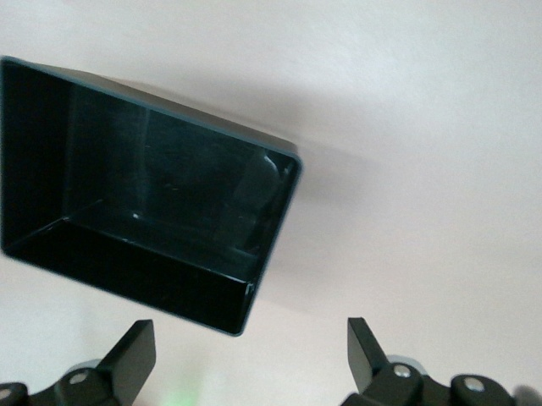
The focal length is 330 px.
### How far does the point at (395, 193) lie from the point of view of this shot? I need it in inches.
Roughly 16.3 in.

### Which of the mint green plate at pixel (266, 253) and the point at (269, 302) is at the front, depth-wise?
I can't find the mint green plate in this picture.

### Can you measure the point at (474, 161) to the point at (519, 47)? I need it in inches.
Roughly 4.9 in.

### Point to the box, then give the depth in inches.
(35, 161), 16.1 in

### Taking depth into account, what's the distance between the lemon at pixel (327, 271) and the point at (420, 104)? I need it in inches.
I can't answer that: there isn't a lemon in the photo.

